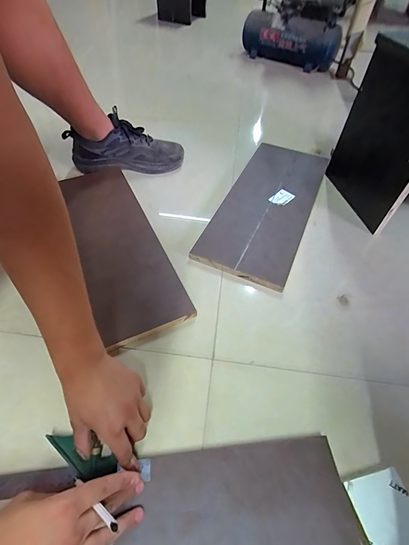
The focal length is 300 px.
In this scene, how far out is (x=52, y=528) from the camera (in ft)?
0.890

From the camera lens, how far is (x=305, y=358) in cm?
49.5

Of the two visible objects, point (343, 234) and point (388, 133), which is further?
point (343, 234)

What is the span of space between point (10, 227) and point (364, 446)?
0.523 meters

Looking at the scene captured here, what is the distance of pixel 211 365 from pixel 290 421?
14.0cm

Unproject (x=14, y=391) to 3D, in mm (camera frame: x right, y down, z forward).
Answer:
(-292, 183, 457)

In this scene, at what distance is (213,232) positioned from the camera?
0.654 meters

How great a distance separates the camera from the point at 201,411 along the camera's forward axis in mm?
437

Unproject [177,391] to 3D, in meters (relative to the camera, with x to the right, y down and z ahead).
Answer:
(-0.041, 0.183, 0.456)

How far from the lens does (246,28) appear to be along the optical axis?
136.6 cm

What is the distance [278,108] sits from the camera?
114.3 centimetres

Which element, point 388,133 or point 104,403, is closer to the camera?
point 104,403

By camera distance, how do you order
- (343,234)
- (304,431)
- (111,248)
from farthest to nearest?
(343,234) > (111,248) > (304,431)

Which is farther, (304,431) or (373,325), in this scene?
(373,325)

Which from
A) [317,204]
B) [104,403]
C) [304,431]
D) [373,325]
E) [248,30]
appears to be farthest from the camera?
[248,30]

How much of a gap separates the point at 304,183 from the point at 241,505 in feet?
2.317

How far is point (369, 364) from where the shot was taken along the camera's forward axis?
1.609 ft

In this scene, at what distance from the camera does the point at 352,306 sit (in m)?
0.555

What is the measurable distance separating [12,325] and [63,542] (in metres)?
0.350

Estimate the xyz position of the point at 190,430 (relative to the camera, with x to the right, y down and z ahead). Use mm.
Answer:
(-20, 223, 418)

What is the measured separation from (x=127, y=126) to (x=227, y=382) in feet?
2.131

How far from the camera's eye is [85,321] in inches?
13.16

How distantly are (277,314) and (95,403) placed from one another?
0.340 meters
